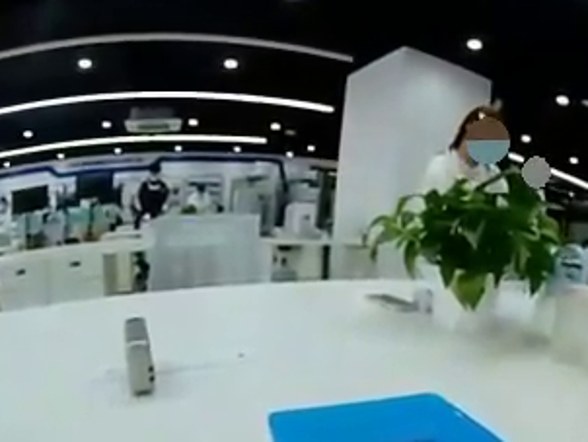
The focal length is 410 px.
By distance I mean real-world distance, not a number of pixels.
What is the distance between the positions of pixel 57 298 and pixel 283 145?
11.762 ft

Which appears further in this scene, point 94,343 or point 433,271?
point 433,271

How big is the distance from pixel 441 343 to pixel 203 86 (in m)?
4.629

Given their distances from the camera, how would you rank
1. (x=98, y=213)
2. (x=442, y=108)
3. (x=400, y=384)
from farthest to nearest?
(x=98, y=213), (x=442, y=108), (x=400, y=384)

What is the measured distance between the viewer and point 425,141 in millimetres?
3074

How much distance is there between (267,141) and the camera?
529.6 cm

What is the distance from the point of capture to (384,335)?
709 mm

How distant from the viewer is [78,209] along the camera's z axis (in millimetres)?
4803

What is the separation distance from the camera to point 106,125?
4.987 m

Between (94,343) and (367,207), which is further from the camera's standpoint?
(367,207)

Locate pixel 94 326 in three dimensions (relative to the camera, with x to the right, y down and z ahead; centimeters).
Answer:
(-41.5, 17.9, 75.6)

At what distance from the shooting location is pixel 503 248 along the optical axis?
0.678 meters

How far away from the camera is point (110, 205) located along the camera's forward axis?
195.05 inches

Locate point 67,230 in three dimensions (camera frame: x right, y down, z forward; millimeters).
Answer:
(-2888, -107, 4720)

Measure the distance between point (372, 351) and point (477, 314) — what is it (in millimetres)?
264

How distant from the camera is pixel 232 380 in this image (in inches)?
19.84

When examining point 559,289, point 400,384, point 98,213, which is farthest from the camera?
point 98,213

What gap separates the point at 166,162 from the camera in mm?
5154

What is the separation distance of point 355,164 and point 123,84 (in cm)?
285.8

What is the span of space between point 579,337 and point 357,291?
24.99 inches

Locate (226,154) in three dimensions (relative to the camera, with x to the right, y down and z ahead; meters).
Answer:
(-0.871, -0.885, 5.256)

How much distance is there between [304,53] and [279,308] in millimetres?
3613
